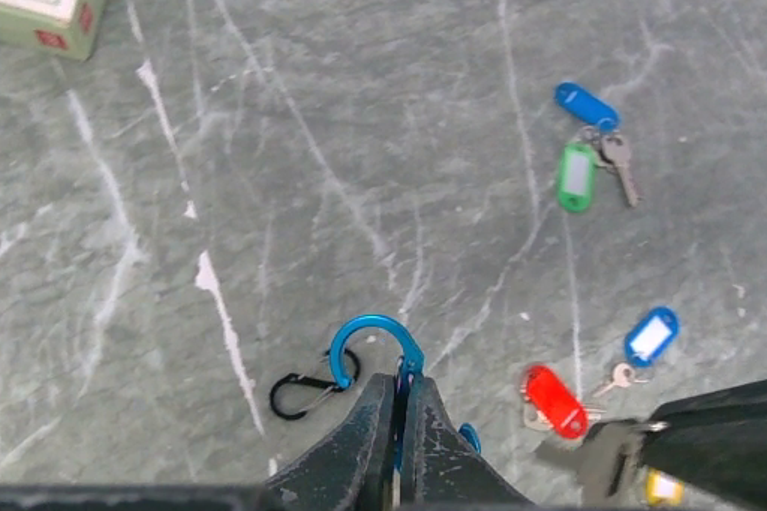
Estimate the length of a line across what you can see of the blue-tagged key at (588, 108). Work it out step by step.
Real size ≈ 5.0 cm
Edges: (556, 87), (618, 127)
Size in the image = √((618 − 556)² + (127 − 87)²) = 74 px
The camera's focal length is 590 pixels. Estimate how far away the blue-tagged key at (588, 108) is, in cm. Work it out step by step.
Depth = focal length × real size / size in the image = 590 × 5.0 / 74 = 39.9 cm
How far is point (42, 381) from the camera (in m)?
0.272
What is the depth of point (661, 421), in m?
0.139
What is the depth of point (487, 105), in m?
0.380
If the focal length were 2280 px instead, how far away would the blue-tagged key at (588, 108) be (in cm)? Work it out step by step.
Depth = focal length × real size / size in the image = 2280 × 5.0 / 74 = 154.1 cm
